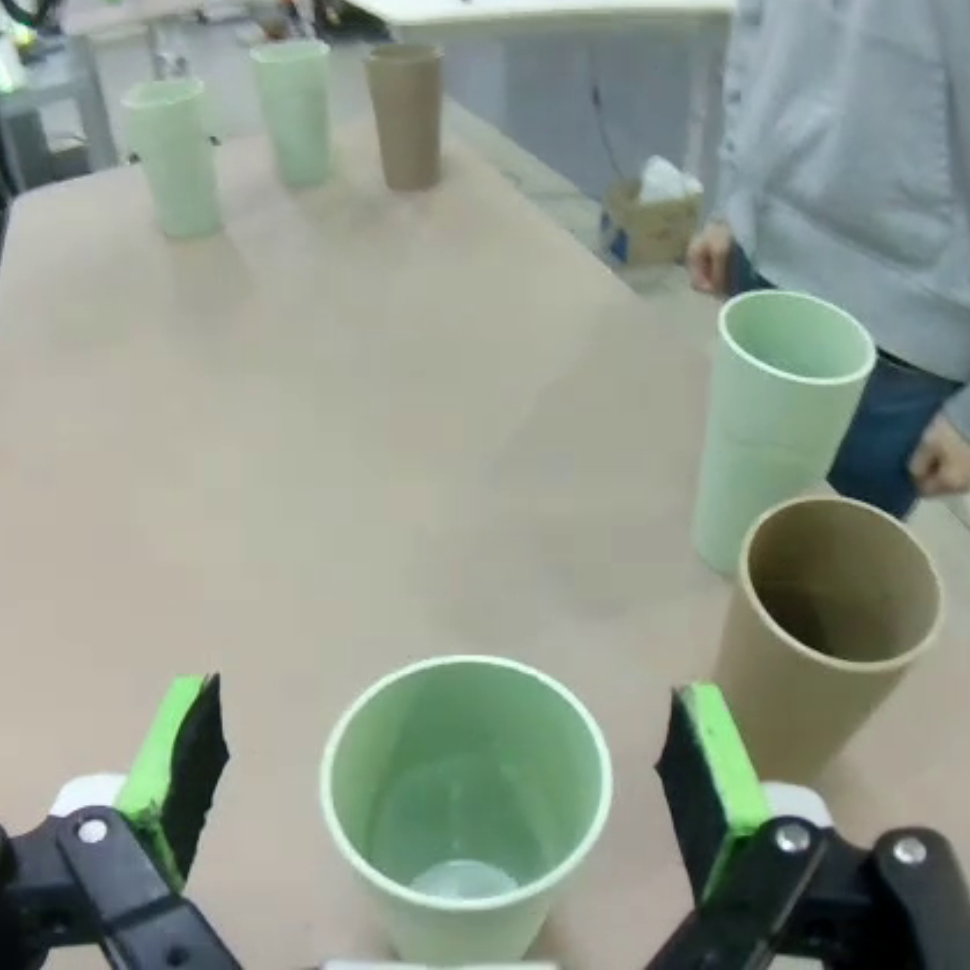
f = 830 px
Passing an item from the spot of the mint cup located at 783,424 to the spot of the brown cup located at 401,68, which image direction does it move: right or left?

Left

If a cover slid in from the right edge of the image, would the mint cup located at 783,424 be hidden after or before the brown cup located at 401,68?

Before

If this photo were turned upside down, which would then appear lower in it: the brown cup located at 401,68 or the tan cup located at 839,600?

The brown cup

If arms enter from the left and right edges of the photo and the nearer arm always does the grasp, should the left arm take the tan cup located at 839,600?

No

